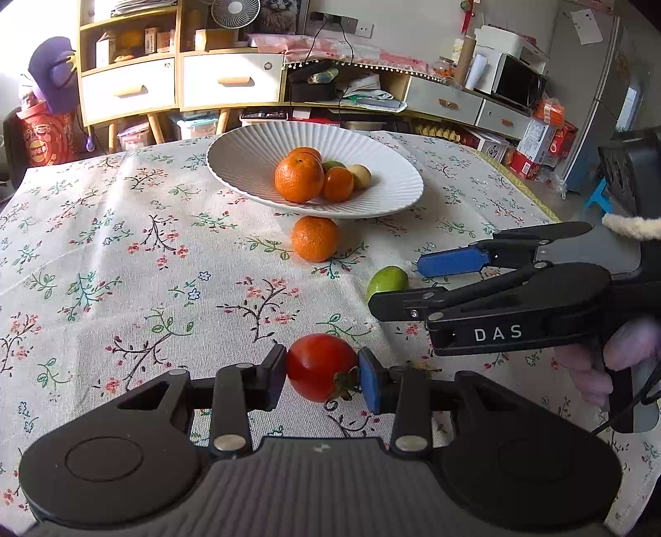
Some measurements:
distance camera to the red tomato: 131 millimeters
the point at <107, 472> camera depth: 42 millimeters
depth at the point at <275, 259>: 224 millimeters
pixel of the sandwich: no sandwich in this image
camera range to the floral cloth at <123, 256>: 205 millimeters
